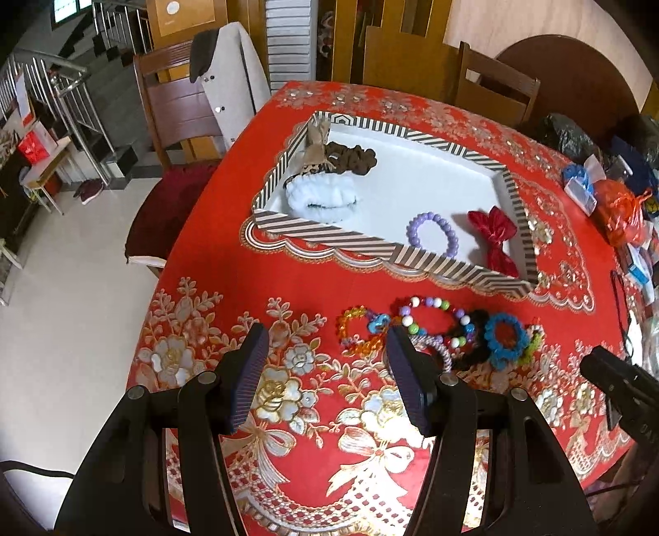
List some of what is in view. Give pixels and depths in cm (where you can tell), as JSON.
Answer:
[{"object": "white scrunchie", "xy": [321, 198], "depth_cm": 25.3}, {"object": "coat", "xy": [231, 83], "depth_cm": 59.9}, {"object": "brown scrunchie", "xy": [350, 158], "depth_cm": 30.4}, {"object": "purple bead bracelet", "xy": [433, 232]}, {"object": "red bow", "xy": [492, 230], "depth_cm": 26.1}, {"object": "striped tray", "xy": [329, 235], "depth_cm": 24.3}]

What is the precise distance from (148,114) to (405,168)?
2.960 ft

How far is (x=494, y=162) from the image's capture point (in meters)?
0.318

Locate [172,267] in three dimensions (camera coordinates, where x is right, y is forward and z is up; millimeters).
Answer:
(-172, 246, 2)

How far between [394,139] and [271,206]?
0.742ft

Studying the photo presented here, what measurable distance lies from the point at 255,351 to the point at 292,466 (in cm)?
14.5

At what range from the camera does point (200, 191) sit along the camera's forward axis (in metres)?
0.729

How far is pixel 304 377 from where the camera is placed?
20.2 cm

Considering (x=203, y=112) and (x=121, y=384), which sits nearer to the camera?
(x=203, y=112)

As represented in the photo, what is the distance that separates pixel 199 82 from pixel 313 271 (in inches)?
31.66

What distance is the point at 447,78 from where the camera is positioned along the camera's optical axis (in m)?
0.679

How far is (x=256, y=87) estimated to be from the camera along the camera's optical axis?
2.096 feet

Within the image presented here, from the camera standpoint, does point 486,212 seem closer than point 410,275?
No

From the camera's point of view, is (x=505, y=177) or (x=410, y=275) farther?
(x=505, y=177)

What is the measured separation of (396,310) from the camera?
235 millimetres

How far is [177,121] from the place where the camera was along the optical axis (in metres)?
0.671

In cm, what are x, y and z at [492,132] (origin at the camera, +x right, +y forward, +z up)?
(40.1, 45.1, 33.2)

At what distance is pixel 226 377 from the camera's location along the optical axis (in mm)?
78
